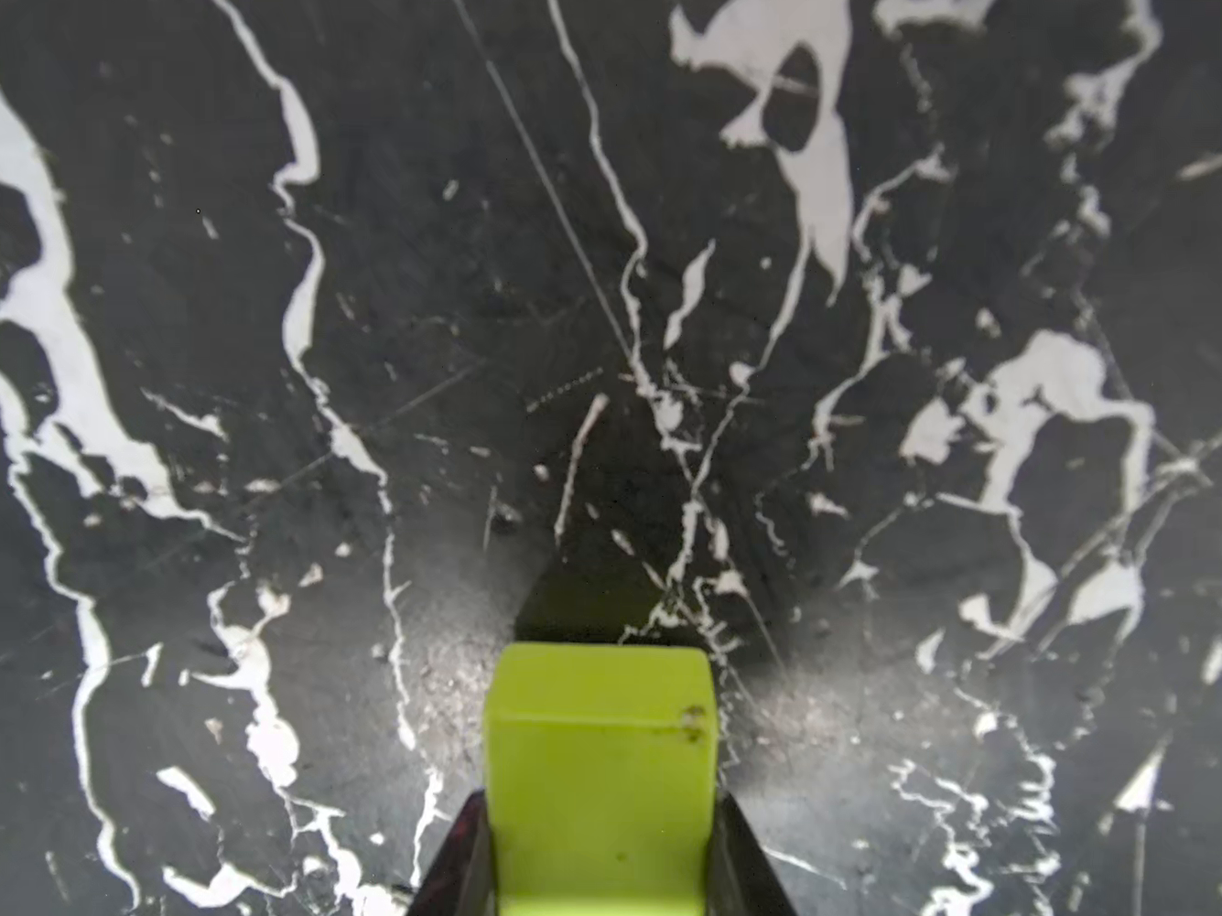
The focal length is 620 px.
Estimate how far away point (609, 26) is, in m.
0.068
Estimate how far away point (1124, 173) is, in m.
0.070
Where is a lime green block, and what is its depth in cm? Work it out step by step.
Location: (600, 724)
Edges: (491, 827), (710, 827)
Apparent span = 710 - 491 = 219 px
True span ≈ 2.7 cm
Depth = focal length · true span / apparent span = 620 · 2.7 / 219 = 7.6 cm
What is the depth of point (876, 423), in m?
0.079
